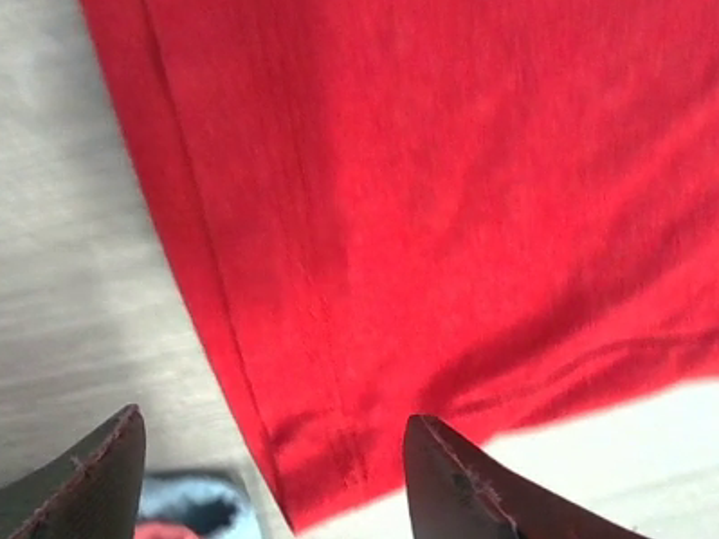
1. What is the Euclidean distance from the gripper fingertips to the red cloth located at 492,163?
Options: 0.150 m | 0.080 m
0.080 m
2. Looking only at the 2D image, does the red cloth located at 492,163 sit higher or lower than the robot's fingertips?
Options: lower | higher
higher
